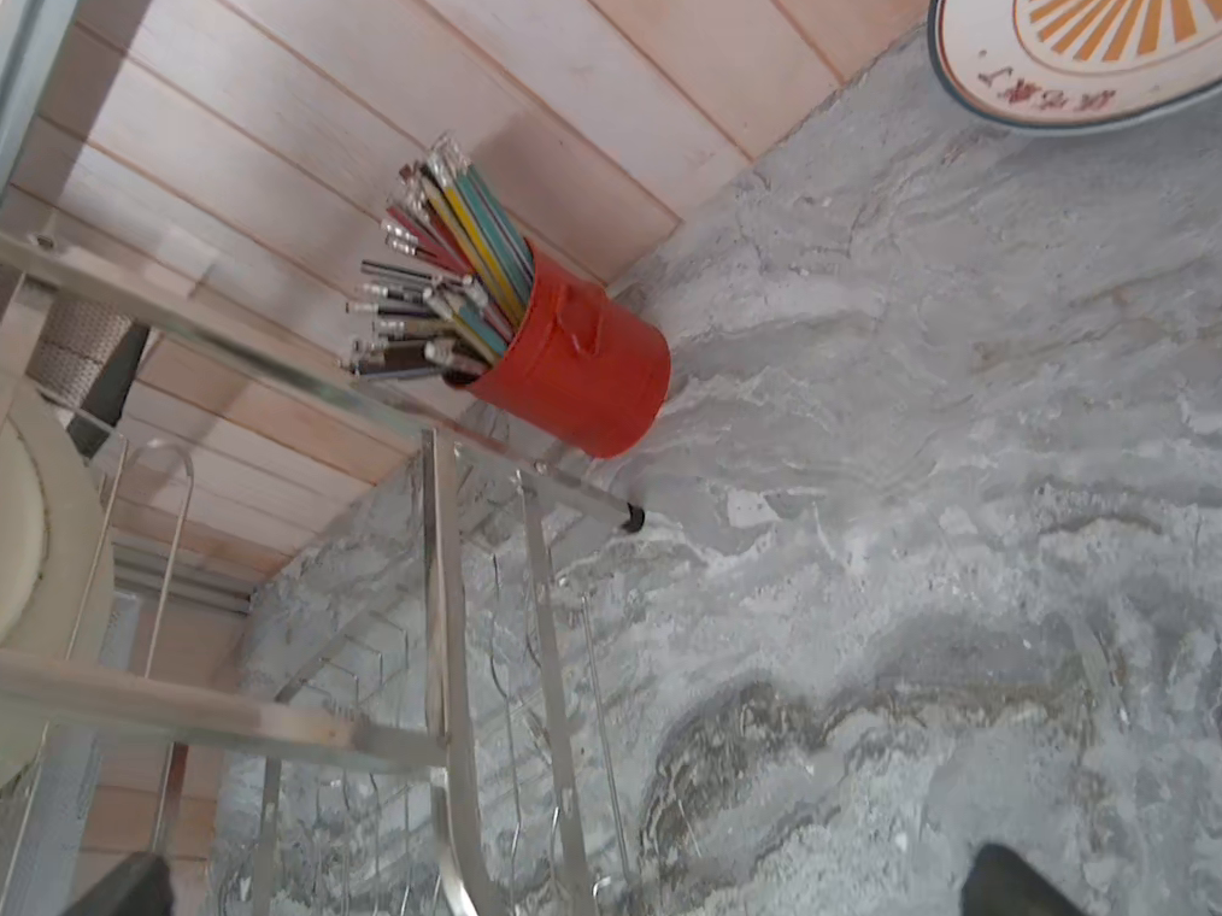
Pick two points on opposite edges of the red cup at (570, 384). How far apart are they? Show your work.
True size ≈ 8.3 cm
Edge pixels: (546, 431), (613, 303)
Size in pixels = √((613 - 546)² + (431 - 303)²) = 144 px
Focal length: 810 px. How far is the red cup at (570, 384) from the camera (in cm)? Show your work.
Depth = focal length × true size / size in pixels = 810 × 8.3 / 144 = 46.7 cm
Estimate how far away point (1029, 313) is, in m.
0.349
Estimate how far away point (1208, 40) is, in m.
0.327
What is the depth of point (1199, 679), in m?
0.263
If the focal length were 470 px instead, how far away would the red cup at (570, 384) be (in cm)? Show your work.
Depth = focal length × true size / size in pixels = 470 × 8.3 / 144 = 27.1 cm
